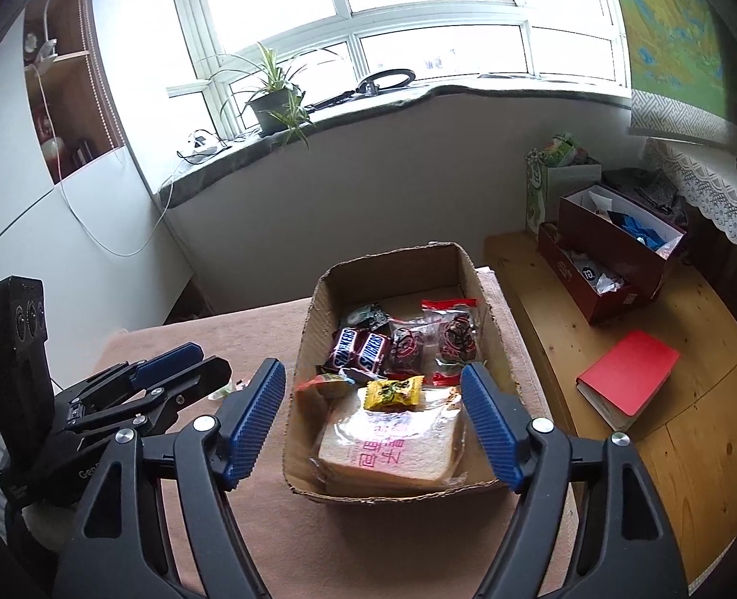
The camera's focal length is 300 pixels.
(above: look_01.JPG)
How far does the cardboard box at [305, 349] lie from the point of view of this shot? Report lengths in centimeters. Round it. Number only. 28
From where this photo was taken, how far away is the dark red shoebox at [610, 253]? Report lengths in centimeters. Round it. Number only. 48
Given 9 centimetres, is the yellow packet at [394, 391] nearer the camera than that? nope
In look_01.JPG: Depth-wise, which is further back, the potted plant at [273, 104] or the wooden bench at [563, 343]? potted plant
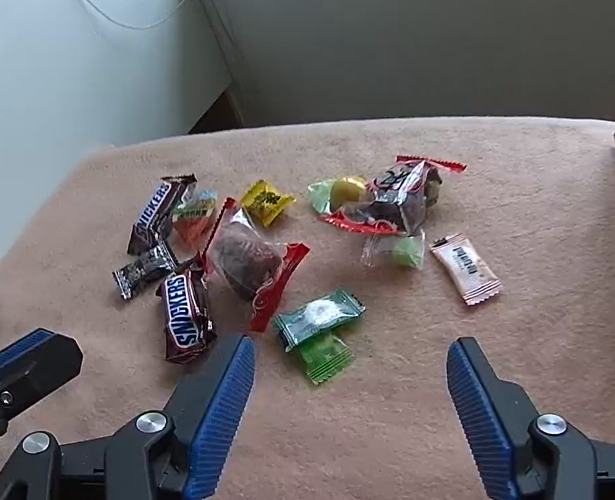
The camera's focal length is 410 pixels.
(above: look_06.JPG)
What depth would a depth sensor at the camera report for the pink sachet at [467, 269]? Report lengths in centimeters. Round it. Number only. 21
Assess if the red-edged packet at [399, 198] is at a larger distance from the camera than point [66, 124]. nope
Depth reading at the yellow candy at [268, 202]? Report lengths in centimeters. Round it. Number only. 29
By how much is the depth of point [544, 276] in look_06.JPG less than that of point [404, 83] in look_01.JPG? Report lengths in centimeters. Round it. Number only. 82
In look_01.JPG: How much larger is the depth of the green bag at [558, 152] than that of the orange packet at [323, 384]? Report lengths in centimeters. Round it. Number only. 33
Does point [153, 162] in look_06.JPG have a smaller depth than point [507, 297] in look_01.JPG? yep
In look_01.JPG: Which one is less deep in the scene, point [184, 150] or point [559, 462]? point [559, 462]
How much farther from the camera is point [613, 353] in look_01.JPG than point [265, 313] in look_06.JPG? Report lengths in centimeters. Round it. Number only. 20
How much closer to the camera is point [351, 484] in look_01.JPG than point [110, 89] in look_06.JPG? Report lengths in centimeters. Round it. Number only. 36
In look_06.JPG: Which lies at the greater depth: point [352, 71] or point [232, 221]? point [352, 71]
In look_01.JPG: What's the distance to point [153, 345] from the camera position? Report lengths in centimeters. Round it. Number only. 44
